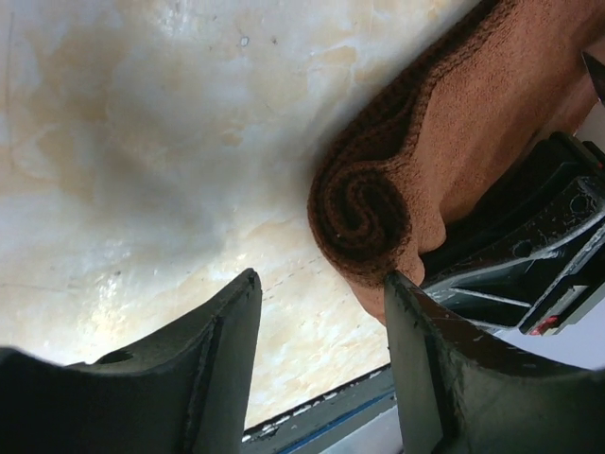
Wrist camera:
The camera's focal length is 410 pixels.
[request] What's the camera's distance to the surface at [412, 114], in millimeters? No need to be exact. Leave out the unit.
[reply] 150
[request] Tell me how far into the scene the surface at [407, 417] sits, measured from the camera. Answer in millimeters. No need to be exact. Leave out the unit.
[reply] 104
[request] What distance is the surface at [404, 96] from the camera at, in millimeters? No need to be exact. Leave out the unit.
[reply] 148
